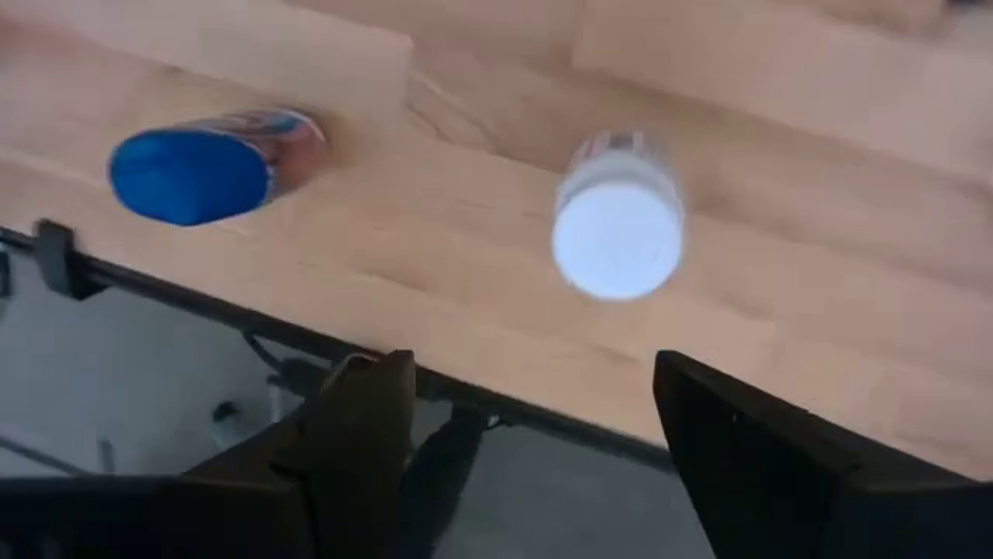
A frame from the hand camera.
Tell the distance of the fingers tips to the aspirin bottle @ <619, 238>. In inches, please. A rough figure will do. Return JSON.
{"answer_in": 3}
